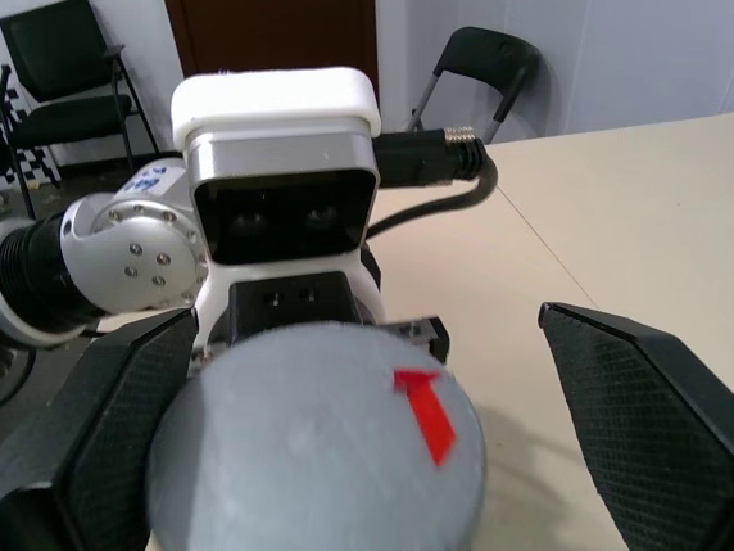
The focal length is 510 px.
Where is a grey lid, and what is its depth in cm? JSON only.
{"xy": [295, 479], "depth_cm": 6.5}
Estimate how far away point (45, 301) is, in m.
0.235
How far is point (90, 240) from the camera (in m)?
0.219
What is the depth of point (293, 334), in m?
0.086
